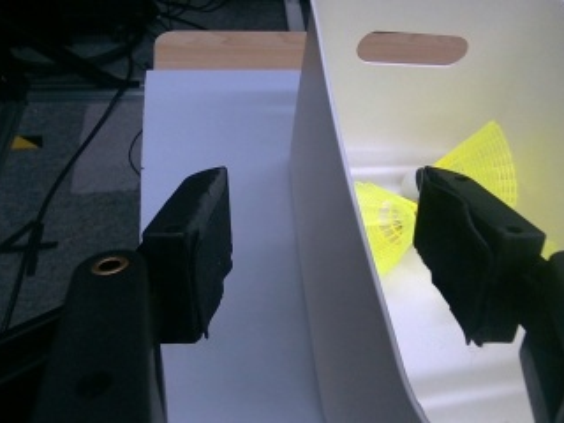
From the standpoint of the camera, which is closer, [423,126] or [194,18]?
[423,126]

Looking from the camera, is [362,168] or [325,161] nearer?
[325,161]

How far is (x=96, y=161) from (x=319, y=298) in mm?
1105

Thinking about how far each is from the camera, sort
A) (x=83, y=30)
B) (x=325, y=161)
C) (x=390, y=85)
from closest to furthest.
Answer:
(x=325, y=161), (x=390, y=85), (x=83, y=30)

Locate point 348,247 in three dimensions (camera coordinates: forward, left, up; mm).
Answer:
(146, -25, -14)

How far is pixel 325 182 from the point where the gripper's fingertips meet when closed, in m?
0.074

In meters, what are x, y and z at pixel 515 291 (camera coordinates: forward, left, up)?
(0.076, -0.048, -0.017)

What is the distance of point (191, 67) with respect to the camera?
422 mm

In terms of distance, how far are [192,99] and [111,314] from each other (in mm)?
335

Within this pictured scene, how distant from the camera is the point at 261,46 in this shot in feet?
1.489

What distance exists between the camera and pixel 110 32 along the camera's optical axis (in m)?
1.436

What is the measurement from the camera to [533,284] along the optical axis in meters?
0.073

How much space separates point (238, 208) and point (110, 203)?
0.880m

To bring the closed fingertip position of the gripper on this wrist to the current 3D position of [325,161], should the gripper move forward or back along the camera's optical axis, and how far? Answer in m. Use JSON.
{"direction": "forward", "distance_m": 0.069}

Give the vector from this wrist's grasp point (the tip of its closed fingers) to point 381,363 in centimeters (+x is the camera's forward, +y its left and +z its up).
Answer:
(1.2, -2.2, -5.3)

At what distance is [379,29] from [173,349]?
0.835 ft

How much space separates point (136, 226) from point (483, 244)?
3.450 ft

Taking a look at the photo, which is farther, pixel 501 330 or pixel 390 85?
pixel 390 85

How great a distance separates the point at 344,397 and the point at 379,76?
225mm

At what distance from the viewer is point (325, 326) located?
0.672 feet

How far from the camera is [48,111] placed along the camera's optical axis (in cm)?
123.5

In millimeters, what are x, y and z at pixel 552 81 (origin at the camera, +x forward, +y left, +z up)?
(255, -187, 90)

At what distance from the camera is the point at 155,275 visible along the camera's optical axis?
78mm

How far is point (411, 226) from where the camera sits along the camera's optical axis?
0.272m

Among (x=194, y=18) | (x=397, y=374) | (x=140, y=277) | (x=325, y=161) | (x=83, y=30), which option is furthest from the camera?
(x=194, y=18)

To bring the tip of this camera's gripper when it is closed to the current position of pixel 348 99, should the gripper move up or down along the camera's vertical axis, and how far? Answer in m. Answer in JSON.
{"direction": "up", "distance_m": 0.084}

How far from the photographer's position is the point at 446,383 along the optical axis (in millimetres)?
242
